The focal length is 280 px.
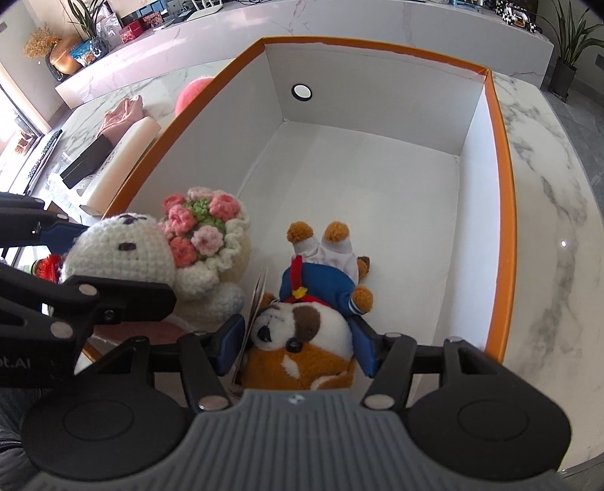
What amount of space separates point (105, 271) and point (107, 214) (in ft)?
0.224

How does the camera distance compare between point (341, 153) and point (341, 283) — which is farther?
point (341, 153)

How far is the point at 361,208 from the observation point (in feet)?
0.812

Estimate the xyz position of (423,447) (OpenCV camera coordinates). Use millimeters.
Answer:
(24, 37, 41)

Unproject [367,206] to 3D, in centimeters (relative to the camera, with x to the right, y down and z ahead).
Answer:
(6.3, -4.3, 24.7)

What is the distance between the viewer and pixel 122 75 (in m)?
1.398

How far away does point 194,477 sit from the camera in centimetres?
3.4

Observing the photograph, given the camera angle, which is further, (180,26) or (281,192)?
(180,26)

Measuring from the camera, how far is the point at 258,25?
105.2 centimetres

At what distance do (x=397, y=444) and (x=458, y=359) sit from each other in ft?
0.136

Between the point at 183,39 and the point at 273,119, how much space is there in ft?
4.883

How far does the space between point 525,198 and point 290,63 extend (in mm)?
277

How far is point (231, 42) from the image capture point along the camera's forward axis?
3.834 ft

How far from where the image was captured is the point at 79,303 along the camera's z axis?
7.4 centimetres

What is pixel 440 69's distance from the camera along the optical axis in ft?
0.618

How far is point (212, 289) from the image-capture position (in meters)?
0.144

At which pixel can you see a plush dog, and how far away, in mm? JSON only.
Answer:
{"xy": [302, 329], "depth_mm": 121}

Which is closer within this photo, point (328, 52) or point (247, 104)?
point (328, 52)
